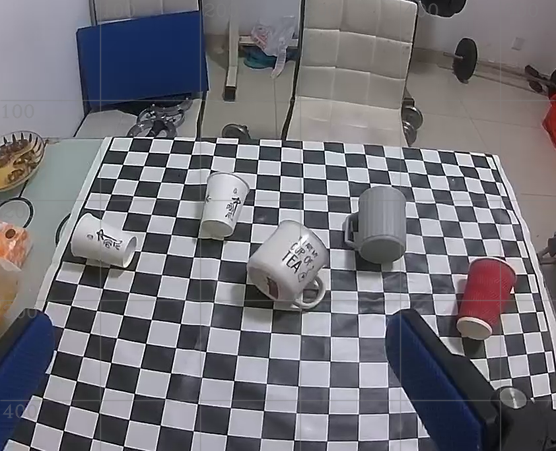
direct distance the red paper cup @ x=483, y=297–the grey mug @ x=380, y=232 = 20.0 cm.
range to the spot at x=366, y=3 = 119.2 cm.
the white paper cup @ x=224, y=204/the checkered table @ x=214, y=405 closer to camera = The checkered table.
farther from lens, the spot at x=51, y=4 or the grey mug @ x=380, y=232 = The spot at x=51, y=4.
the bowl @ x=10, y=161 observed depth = 72.7 cm.
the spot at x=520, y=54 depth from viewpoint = 252.3 cm.
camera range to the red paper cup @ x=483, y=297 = 57.2 cm.
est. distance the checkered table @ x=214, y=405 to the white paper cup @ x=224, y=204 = 31.2 cm.
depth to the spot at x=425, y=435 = 50.3 cm.
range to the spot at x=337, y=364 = 56.5 cm.
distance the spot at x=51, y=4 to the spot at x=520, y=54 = 308.1 cm.
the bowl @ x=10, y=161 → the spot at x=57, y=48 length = 52.4 cm.
